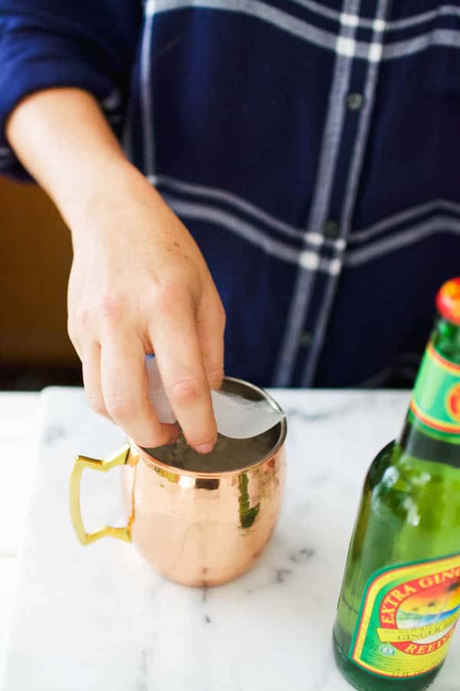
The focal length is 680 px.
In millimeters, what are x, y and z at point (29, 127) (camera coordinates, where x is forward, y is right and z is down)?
(637, -187, -204)

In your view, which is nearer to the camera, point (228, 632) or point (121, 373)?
point (121, 373)

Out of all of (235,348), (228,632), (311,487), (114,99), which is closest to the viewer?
(228,632)

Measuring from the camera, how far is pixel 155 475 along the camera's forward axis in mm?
455

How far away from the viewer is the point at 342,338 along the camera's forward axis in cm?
87

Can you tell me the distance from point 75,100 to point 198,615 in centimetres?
48

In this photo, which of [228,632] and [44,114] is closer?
[228,632]

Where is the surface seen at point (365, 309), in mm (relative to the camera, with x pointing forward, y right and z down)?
(851, 169, -44)

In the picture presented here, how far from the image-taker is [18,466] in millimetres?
657

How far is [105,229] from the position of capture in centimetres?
49

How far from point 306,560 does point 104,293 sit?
277 mm

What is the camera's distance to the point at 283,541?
22.5 inches

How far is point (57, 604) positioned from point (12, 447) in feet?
0.68

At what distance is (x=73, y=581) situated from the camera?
1.73 ft

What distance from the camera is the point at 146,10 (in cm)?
70

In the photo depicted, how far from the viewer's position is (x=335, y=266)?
777 millimetres

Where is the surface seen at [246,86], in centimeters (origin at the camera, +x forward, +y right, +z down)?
(72, 2, -27)

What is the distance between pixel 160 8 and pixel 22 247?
2.77 feet

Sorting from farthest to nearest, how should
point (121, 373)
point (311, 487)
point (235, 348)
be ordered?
point (235, 348), point (311, 487), point (121, 373)

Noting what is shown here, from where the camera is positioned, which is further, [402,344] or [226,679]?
[402,344]

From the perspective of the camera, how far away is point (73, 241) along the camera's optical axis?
0.52 metres

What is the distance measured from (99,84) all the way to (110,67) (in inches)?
3.1

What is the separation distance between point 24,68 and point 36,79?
2 centimetres
